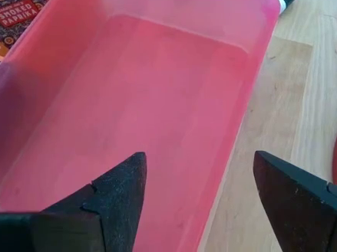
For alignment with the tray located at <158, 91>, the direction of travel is left.
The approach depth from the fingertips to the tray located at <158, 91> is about 14 cm.
